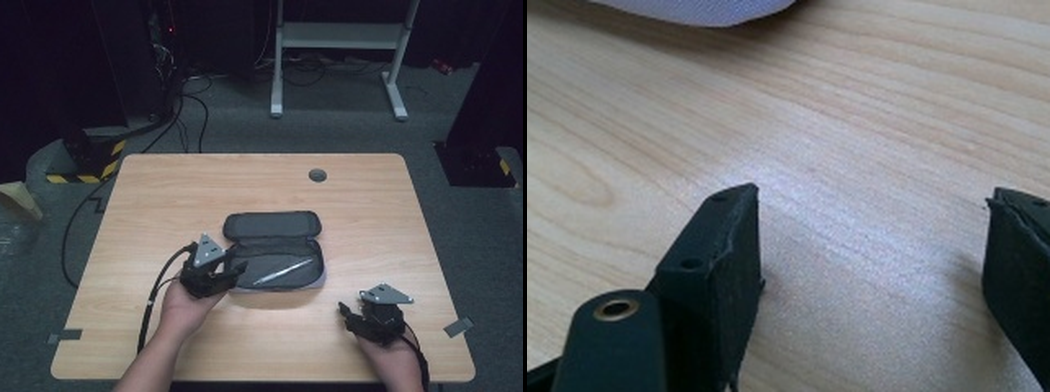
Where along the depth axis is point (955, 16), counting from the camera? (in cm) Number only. 14.9
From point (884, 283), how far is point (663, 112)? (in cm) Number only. 7.5
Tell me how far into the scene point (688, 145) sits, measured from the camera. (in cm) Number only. 13.0
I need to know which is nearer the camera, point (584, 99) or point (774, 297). point (774, 297)
